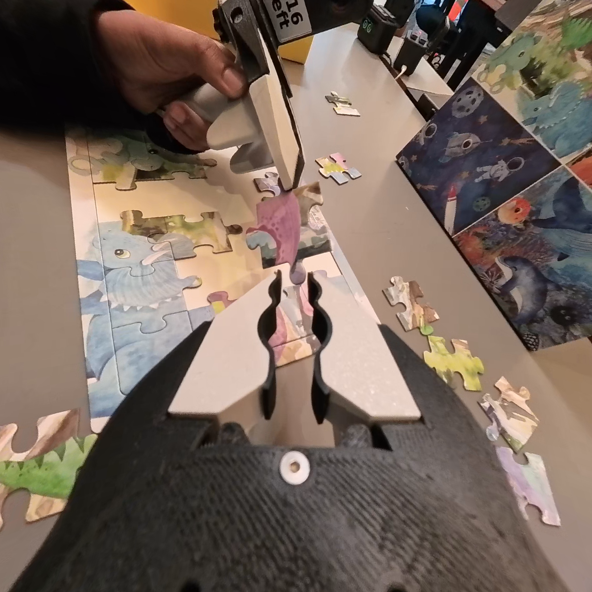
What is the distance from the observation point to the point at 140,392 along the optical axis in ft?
0.224

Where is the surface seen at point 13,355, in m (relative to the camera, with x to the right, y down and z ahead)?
(-0.164, 0.034, 0.144)

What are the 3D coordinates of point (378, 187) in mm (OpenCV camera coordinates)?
(108, -143, 326)

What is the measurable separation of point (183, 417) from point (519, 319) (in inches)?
13.24

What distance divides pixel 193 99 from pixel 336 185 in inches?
6.71

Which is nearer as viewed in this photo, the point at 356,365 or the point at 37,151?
the point at 356,365

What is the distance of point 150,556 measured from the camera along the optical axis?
39mm

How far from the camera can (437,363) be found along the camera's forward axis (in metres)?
0.224

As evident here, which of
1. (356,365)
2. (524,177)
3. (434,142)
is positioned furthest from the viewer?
(434,142)

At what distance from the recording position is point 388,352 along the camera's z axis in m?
0.082

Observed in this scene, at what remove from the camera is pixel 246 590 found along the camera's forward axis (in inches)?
1.44

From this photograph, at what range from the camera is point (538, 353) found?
265 millimetres

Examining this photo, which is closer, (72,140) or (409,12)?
(72,140)

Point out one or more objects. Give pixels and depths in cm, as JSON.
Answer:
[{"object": "grey table", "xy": [400, 224], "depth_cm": 30.2}, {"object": "puzzle board", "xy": [134, 205], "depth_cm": 21.1}]

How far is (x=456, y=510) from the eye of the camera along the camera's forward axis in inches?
1.74

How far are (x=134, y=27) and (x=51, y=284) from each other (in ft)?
0.587

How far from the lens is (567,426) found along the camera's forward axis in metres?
0.231

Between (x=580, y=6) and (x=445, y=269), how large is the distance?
0.256 m
